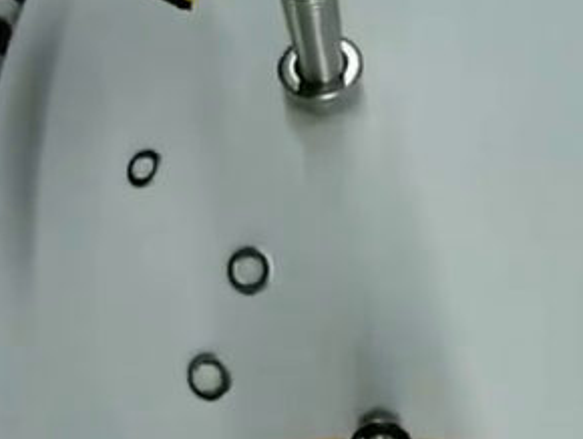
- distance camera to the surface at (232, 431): 15.4 centimetres
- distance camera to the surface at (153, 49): 22.0 centimetres
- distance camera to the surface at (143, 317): 17.5 centimetres
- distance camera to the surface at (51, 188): 20.7 centimetres
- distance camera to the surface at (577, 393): 13.1 centimetres
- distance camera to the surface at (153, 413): 16.2 centimetres
